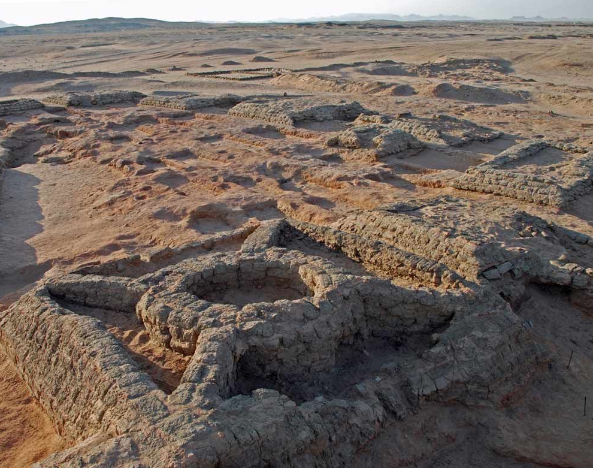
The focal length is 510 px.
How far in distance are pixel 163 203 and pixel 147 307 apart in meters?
3.76

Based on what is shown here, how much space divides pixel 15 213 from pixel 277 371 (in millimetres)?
5974

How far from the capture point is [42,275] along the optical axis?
19.4 feet

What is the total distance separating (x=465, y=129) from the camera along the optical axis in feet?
37.5

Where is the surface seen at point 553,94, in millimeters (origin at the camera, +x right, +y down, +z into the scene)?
(7722, -4181, 15350)

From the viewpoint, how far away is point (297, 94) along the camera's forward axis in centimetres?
1654

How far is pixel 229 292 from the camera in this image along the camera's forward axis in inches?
190

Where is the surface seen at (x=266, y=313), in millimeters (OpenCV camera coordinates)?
(-232, 618, 3981)

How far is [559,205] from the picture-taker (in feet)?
23.6

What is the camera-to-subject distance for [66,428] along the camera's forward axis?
3580 millimetres

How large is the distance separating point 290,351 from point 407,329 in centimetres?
114

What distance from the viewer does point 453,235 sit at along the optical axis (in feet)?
17.6

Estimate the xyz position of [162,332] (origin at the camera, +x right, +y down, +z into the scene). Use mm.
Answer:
(-1070, 790, 4072)

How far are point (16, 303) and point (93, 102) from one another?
482 inches

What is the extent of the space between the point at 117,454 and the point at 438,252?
363 centimetres

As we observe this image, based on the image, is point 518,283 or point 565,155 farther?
point 565,155

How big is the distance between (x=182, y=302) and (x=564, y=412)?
3101mm

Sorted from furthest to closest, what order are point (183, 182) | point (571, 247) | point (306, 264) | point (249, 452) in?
point (183, 182)
point (571, 247)
point (306, 264)
point (249, 452)

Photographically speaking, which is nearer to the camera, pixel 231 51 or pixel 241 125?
pixel 241 125

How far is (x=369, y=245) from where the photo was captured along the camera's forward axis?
17.4ft

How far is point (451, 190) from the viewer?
8098mm

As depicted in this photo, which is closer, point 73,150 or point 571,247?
point 571,247

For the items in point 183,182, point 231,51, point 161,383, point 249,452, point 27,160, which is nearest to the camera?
point 249,452
